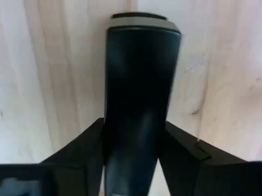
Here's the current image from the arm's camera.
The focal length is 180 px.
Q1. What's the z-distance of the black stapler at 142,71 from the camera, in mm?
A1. 74 mm

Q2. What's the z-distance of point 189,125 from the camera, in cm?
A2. 13.1 cm

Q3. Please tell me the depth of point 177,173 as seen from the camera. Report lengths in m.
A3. 0.078 m

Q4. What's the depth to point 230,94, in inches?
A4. 4.8 in

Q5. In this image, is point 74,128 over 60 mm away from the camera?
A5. yes

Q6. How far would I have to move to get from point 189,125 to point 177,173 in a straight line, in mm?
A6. 58 mm

